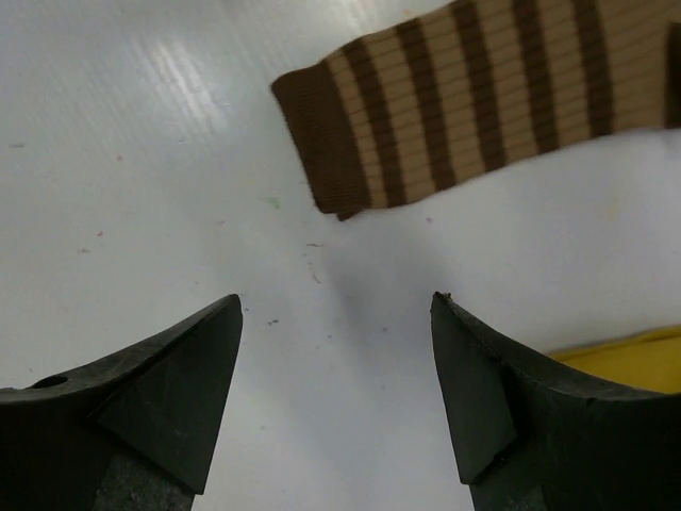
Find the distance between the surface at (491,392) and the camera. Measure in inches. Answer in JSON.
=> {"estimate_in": 3}
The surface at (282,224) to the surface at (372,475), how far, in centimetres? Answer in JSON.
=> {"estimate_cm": 18}
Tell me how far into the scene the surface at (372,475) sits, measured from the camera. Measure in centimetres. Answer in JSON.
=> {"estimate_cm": 28}
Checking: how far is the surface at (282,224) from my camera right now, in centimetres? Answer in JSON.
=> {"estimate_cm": 22}
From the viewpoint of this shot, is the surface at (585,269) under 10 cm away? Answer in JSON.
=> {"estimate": false}
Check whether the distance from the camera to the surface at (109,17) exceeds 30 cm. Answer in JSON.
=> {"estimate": false}
